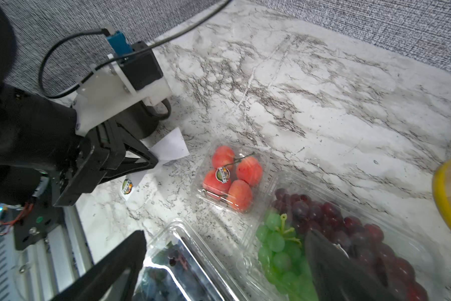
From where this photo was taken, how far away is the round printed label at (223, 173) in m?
0.260

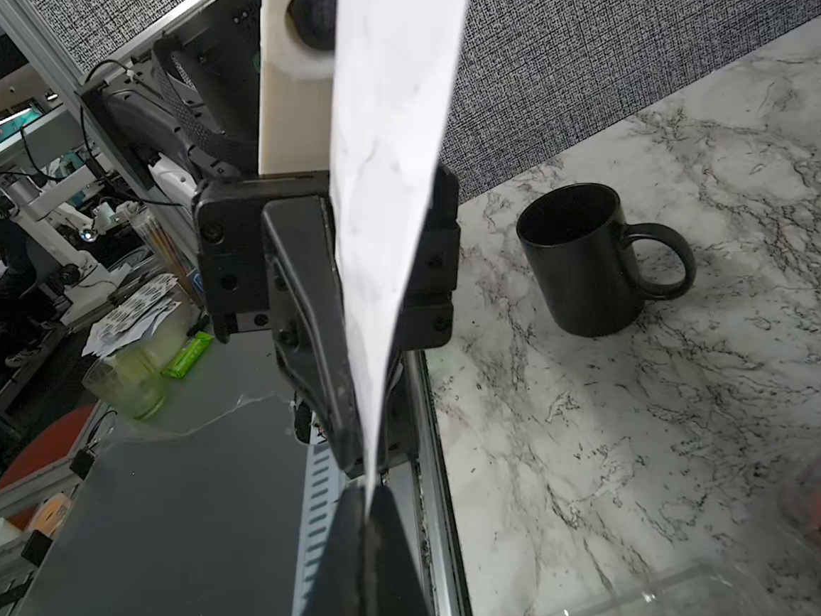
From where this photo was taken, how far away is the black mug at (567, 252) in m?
0.386

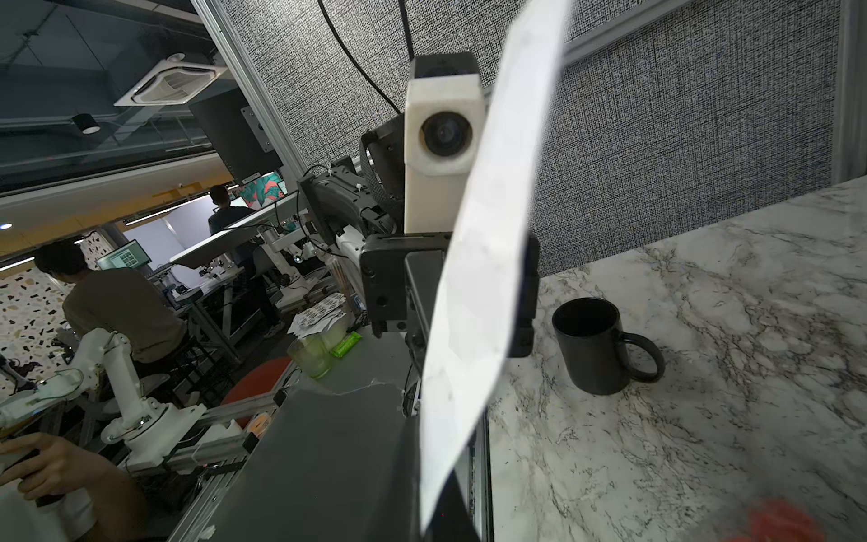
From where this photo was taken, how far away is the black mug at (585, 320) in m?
0.464

